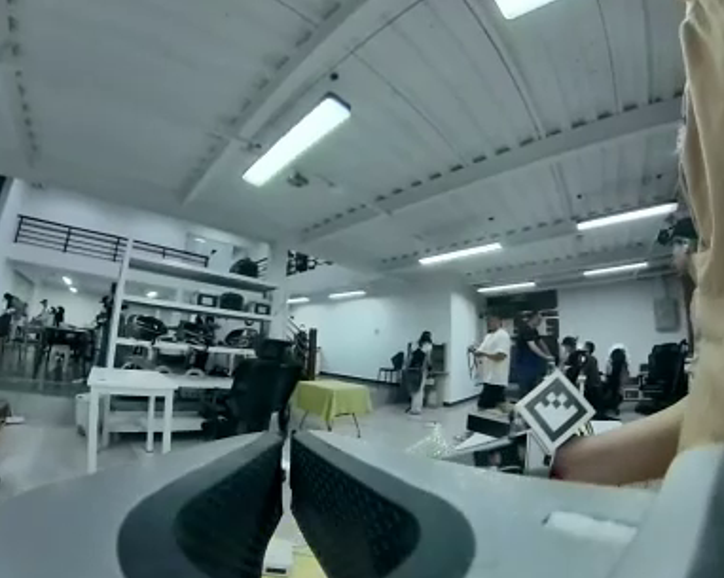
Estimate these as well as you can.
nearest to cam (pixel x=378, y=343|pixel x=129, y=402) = Pixel x=129, y=402
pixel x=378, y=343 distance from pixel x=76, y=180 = 5.88 metres
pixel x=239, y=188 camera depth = 3.13 metres
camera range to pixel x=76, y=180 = 2.12 metres
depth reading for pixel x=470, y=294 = 6.65 metres
